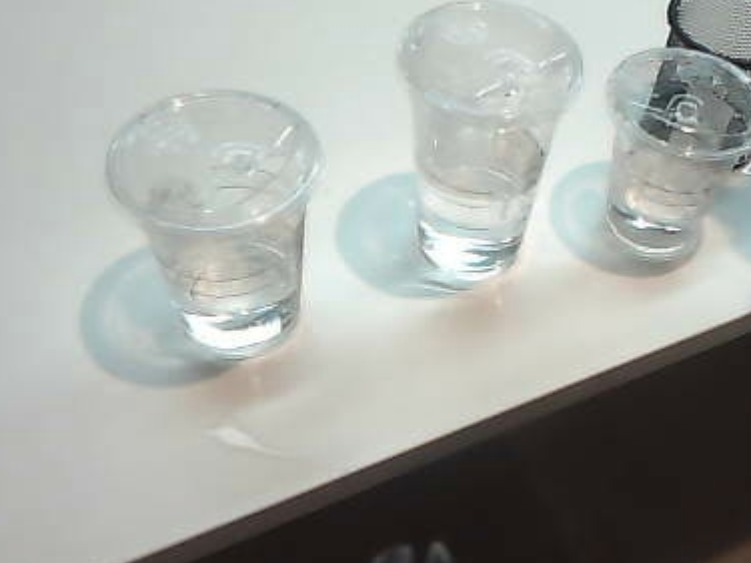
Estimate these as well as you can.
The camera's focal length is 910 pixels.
Based on the photo, the length of the cup near [215, 169] is estimated at one hundred thirty-seven millimetres.
Relative to the camera, the cup near [215, 169] sits at a depth of four hundred twenty-six millimetres.
Width-wise, the cup near [215, 169] comes in at eighty-seven millimetres.
